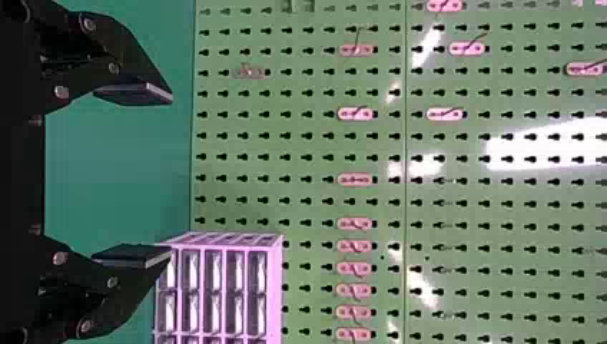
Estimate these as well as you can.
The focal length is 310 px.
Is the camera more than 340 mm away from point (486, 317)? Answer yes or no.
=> Yes.
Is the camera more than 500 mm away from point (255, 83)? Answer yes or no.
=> Yes.
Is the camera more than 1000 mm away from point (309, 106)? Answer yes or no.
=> No.
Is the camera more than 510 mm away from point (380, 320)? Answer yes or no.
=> Yes.
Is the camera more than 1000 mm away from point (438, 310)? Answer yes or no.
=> No.
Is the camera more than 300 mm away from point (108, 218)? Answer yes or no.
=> Yes.
